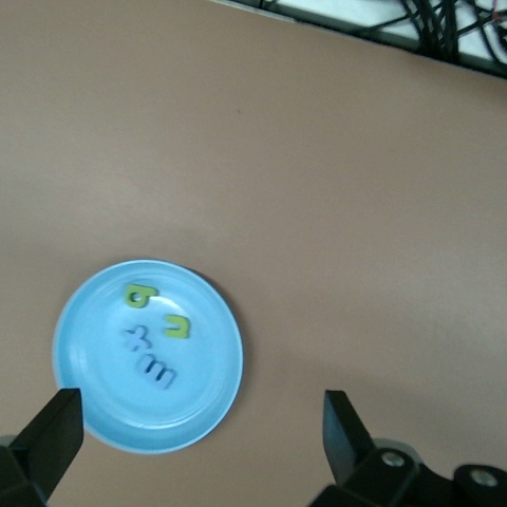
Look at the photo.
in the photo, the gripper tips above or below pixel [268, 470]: above
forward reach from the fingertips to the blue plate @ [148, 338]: 27.0 cm
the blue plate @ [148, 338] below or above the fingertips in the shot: above
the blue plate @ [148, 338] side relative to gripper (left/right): left
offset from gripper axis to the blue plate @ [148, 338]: left 7.5 cm, down 4.8 cm
